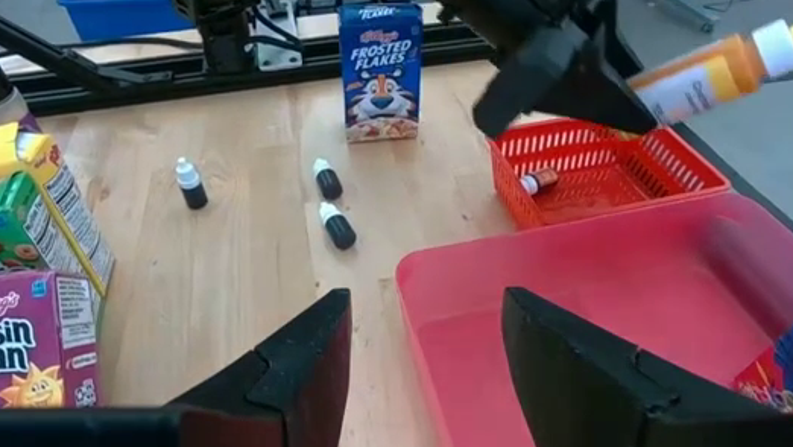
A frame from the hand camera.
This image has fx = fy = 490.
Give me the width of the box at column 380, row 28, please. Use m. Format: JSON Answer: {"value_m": 0.071}
